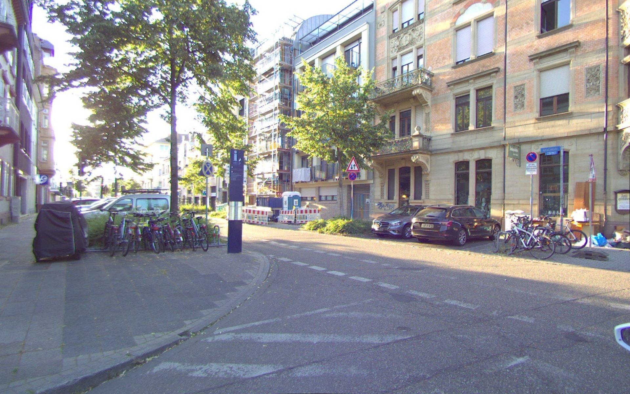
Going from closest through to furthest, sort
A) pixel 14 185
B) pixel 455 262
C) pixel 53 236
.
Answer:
pixel 53 236, pixel 455 262, pixel 14 185

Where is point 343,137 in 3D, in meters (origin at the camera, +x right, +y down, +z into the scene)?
(1.40, -3.17, 17.23)

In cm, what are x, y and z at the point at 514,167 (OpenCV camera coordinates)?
(968, -151, 1591)

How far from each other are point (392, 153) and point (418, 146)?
2197 millimetres

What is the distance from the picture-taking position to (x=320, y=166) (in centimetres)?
2878

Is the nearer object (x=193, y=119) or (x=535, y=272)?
(x=535, y=272)

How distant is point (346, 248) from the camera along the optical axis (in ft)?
33.9

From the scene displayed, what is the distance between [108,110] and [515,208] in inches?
685

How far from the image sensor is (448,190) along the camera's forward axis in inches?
740

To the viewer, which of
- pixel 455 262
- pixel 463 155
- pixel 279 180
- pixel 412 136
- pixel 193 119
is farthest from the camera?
pixel 279 180

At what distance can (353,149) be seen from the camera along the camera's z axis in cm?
1675

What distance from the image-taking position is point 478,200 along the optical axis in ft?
61.6

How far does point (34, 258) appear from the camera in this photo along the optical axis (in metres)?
6.92

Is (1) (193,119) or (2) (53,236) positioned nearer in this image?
(2) (53,236)

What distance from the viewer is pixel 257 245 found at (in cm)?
1077

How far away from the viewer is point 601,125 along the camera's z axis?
43.6 ft

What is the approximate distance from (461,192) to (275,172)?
1808cm

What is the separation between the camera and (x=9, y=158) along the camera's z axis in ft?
59.2

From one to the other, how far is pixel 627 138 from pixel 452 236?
7.86 m

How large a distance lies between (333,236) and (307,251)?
14.7 feet

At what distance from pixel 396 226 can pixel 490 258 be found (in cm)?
523

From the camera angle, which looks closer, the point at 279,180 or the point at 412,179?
the point at 412,179

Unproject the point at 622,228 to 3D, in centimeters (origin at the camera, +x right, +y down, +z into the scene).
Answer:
(1184, 107, 1255)
